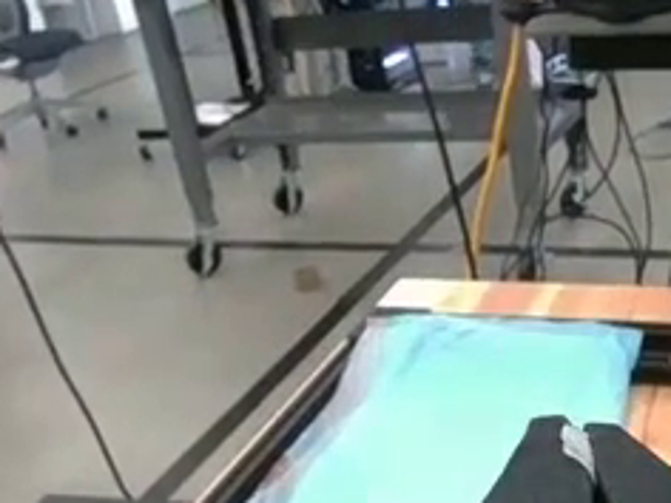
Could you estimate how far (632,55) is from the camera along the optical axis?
1.03 meters

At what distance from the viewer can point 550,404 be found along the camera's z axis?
69.6 cm

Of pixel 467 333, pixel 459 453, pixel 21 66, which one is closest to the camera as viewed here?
pixel 459 453

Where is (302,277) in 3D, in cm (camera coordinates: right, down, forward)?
(-9.5, 8.9, 314.0)

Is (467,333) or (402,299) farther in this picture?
(402,299)

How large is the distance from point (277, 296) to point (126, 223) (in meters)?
1.10

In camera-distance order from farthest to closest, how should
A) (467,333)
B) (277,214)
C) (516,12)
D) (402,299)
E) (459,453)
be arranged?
(277,214) > (516,12) > (402,299) > (467,333) > (459,453)

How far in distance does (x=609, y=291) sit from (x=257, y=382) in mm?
1770

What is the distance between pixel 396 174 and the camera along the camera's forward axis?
3.93m

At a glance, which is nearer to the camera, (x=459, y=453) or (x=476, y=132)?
(x=459, y=453)

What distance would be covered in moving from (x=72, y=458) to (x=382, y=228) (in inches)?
55.41

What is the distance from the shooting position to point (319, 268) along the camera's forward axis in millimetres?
3163

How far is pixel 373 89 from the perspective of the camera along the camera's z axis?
373.5 centimetres

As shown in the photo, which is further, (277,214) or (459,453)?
(277,214)

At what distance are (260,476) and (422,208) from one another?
2824 millimetres

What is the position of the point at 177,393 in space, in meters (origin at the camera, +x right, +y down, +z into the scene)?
(-0.414, 0.389, 2.600)

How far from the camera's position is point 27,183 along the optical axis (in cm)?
467.3

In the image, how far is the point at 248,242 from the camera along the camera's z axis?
11.561 ft

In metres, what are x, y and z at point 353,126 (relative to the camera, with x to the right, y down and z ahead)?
(0.078, -0.431, 3.284)

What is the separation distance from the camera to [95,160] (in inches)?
191.31

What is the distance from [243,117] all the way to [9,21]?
94.33 inches

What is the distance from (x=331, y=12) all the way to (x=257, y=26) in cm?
29.8

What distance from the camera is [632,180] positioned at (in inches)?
129.97
